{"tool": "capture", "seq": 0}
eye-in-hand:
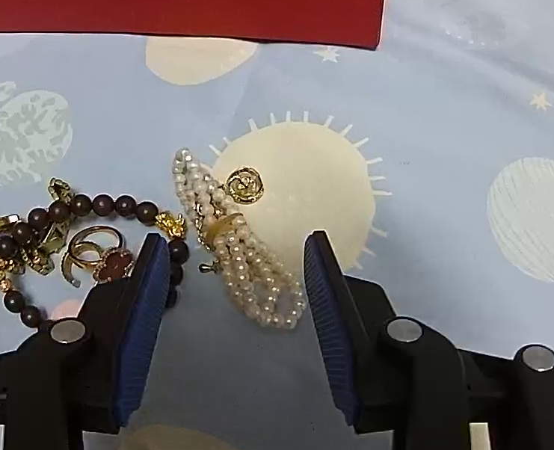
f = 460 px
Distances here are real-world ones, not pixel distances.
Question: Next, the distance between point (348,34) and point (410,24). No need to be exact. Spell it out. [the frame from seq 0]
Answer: Three centimetres

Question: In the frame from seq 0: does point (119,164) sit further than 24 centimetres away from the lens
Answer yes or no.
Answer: No

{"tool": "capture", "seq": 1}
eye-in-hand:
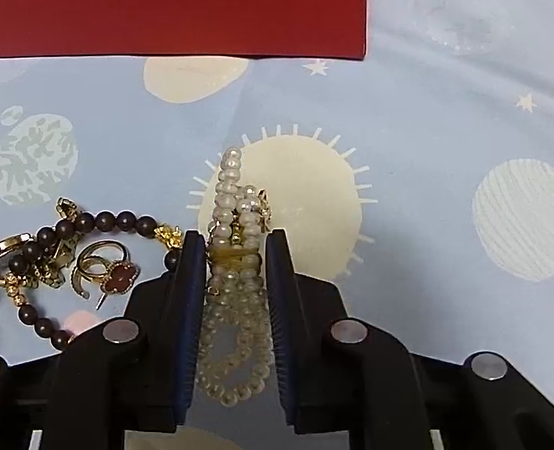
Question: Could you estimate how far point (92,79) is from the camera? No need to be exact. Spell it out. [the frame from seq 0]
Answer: Nineteen centimetres

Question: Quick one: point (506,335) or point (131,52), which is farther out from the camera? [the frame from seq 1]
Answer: Point (131,52)

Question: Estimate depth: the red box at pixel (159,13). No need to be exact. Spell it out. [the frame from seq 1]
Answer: Eighteen centimetres

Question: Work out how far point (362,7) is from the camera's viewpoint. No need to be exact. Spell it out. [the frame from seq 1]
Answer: Sixteen centimetres

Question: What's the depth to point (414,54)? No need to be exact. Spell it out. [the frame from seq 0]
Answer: Eighteen centimetres

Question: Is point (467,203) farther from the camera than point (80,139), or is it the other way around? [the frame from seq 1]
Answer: Point (80,139)

